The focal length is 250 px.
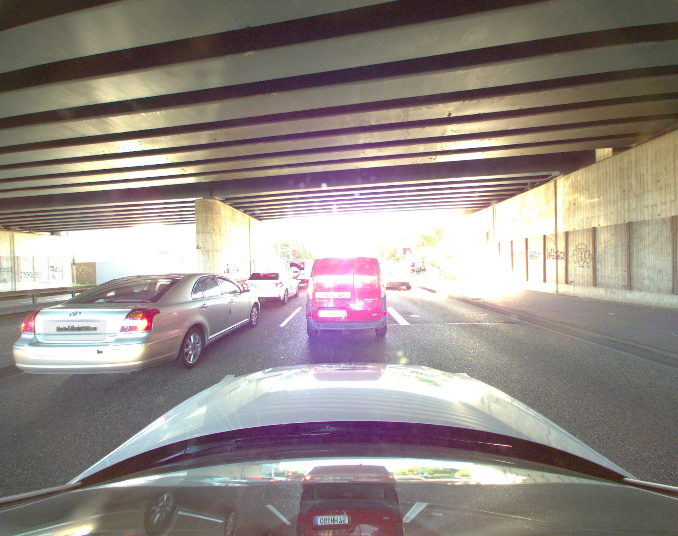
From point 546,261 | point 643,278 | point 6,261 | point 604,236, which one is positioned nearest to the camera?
point 643,278

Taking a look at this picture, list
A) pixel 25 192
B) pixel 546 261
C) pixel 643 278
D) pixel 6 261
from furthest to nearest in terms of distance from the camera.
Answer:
pixel 6 261, pixel 25 192, pixel 546 261, pixel 643 278

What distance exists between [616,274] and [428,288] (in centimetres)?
796

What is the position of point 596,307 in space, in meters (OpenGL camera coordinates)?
(7.19, -1.15, -7.22)

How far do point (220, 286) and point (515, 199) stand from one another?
13.9 meters

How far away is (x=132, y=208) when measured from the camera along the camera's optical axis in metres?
15.1

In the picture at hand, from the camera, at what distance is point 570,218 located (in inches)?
377

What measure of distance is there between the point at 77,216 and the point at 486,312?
24.5 m

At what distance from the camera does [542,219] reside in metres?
10.9

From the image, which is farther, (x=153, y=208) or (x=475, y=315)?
(x=153, y=208)

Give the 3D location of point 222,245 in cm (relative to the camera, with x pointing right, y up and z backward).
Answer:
(-626, 106, -1316)

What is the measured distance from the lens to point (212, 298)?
4607mm

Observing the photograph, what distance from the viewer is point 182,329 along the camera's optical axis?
3682mm

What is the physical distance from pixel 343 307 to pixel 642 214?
9048 mm

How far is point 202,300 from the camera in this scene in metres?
4.23

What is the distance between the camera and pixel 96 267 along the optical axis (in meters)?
27.0

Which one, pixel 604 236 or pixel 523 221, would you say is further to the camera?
pixel 523 221

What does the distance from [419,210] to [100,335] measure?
17.9 m

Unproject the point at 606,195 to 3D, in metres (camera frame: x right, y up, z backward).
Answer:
(8.51, 2.27, -8.21)

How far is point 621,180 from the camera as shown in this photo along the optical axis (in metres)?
7.77

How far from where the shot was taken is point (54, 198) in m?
14.8

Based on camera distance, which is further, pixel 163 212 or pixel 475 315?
pixel 163 212

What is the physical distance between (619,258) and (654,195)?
1.91m
